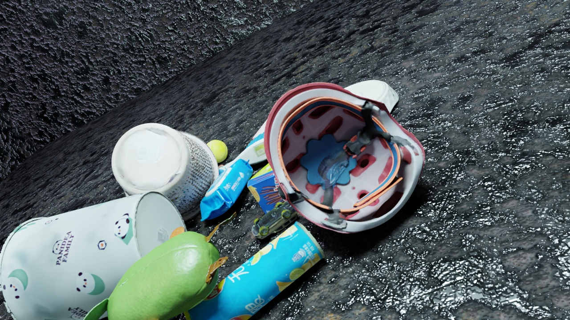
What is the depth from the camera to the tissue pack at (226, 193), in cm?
90.6
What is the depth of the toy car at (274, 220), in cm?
74.7
